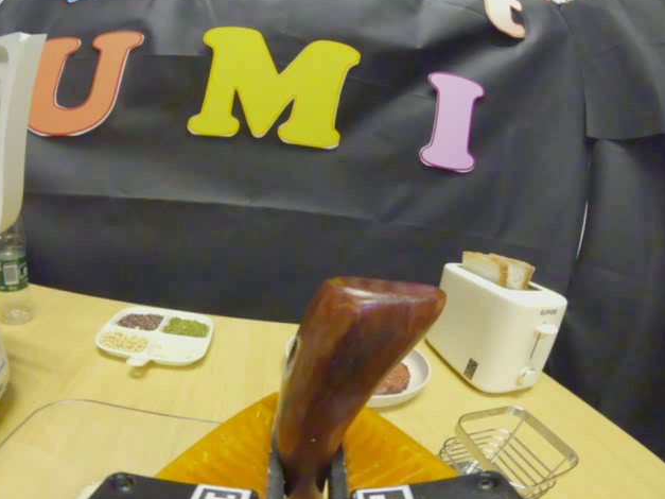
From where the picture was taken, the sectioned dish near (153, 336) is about 0.415 m away.
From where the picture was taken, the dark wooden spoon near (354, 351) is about 0.070 m away.
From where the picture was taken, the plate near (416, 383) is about 0.410 m away.
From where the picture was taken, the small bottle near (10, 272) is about 0.317 m away.
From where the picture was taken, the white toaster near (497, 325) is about 0.404 m away.
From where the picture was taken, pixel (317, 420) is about 0.076 m away.
